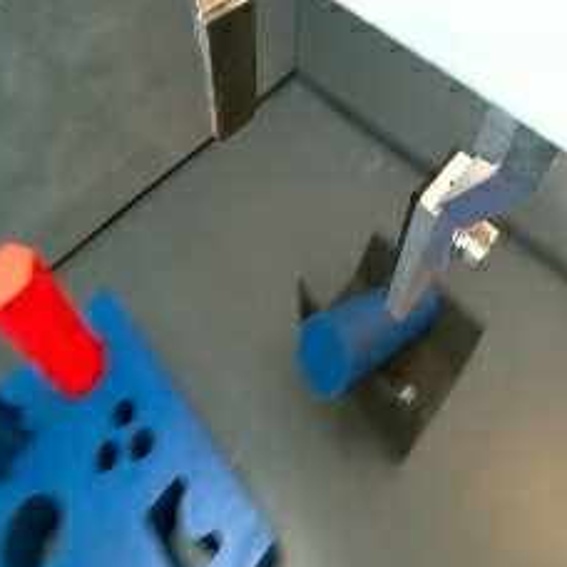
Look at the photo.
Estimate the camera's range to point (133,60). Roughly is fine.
about 18 inches
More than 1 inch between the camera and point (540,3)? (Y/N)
Y
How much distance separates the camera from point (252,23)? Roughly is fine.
about 6 inches
